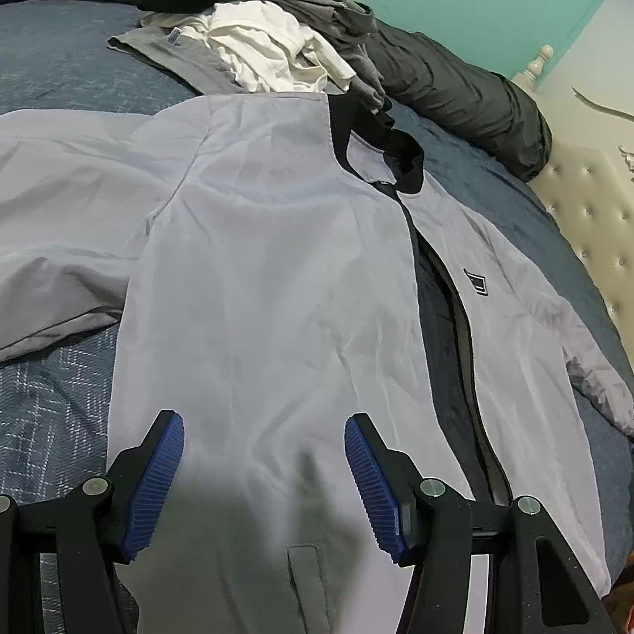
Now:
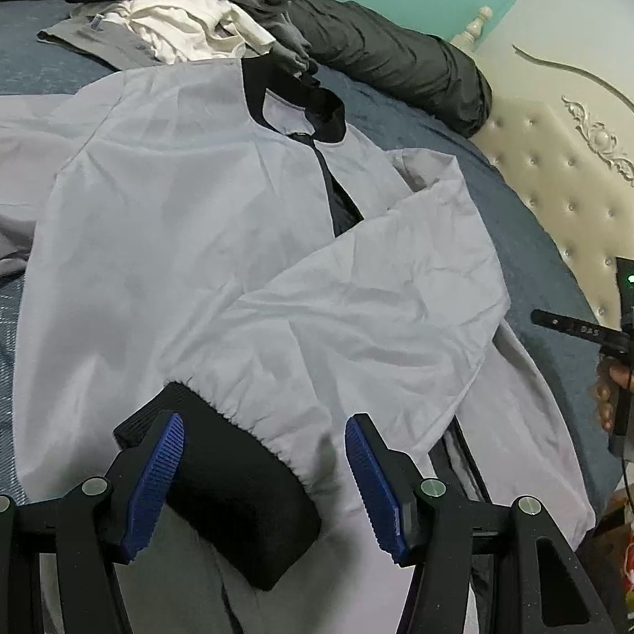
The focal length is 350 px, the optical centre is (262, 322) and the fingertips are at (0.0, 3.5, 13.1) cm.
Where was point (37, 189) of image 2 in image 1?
[124, 237]
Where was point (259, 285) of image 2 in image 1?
[360, 366]
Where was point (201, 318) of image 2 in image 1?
[302, 402]
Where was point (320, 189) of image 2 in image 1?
[407, 252]
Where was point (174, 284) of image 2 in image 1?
[273, 360]
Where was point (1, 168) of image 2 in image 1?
[80, 204]
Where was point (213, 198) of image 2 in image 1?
[312, 263]
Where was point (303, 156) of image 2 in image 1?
[392, 213]
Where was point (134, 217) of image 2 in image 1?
[234, 282]
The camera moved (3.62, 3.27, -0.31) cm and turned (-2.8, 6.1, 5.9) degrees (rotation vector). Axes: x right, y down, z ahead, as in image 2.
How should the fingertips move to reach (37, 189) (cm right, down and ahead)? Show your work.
Same point in image 1: (124, 237)
Lens distortion: too large to triangulate
Estimated depth ≈ 15.6 cm
Right of the camera ≈ -12.7 cm
Down from the camera ≈ -7.5 cm
From the fingertips = (right, down, depth) - fingertips = (-12.7, -7.5, 15.6) - (0.0, 3.5, 13.1) = (-12.7, -11.0, 2.5) cm
Would closing now pinch that exact spot? no
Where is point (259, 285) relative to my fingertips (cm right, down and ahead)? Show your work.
Same point in image 1: (360, 366)
Lens distortion: small
Corrected for the turn = (360, 366) rotated by (2.8, -6.1, -5.9) degrees = (324, 340)
Shift in x = 324 - 259 = 65 px
Pixels from centre = 324 - 262 = 62 px
Depth = (focal length · move right - pixels from centre · move ahead) / shift = (350 · 3.62 - 62 · (-0.31)) / 65 = (1267 - (-19.22)) / 65 = 1286.22 / 65 = 19.8 cm
Right of the camera = (x - centre x) · depth / focal length = (259 - 262) · 19.8 / 350 = -0.2 cm
Down from the camera = (y - centre y) · depth / focal length = (285 - 322) · 19.8 / 350 = -2.1 cm
From the fingertips = (right, down, depth) - fingertips = (-0.2, -2.1, 19.8) - (0.0, 3.5, 13.1) = (-0.2, -5.6, 6.7) cm
Would closing now pinch that exact spot? no
